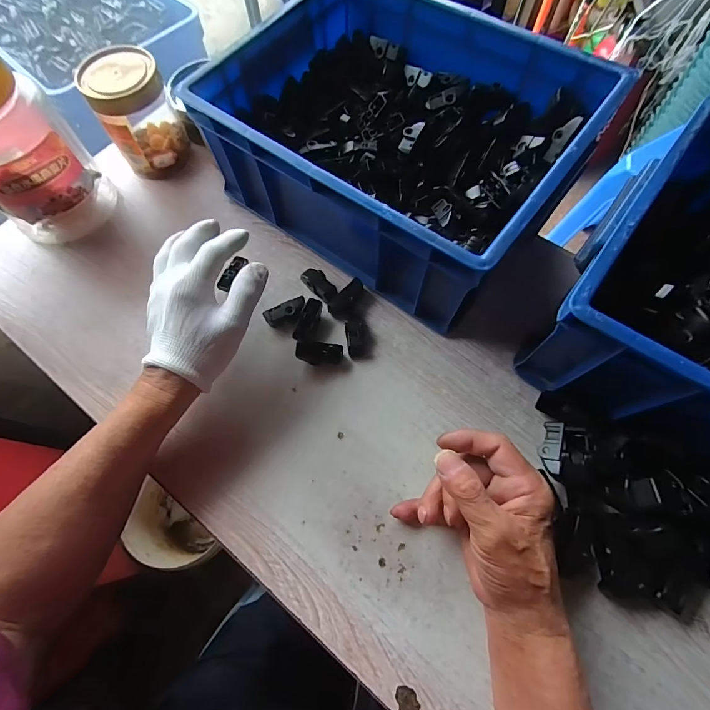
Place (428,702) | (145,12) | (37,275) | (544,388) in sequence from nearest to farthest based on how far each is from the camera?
(428,702)
(544,388)
(37,275)
(145,12)

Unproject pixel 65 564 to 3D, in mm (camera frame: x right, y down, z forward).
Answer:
(-225, 163, 273)

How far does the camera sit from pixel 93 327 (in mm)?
395

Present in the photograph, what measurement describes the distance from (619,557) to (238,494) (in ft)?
1.047

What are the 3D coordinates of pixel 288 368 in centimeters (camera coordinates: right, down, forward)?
(-7.0, 1.5, 37.9)

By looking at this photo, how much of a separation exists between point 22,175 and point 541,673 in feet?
1.967

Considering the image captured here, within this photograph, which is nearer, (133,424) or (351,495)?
(133,424)

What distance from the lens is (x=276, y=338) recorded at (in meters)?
0.393

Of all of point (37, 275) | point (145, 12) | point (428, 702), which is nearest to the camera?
point (428, 702)

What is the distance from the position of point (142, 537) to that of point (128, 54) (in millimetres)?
907

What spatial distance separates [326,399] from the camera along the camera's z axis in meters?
0.367

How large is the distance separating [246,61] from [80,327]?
1.084 ft

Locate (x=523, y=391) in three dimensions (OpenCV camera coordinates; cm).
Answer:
(16.4, 3.7, 36.9)

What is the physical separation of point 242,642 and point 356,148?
0.571 m

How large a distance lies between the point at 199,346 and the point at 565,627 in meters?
0.325

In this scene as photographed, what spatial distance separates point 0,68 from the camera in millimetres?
318

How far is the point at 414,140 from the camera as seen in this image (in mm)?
397

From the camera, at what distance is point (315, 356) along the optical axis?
1.242 ft

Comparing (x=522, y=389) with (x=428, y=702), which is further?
(x=522, y=389)

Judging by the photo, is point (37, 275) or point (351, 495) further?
point (37, 275)

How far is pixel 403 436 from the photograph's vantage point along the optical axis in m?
0.354

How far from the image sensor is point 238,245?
0.336 meters

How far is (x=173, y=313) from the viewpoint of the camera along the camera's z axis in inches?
11.63
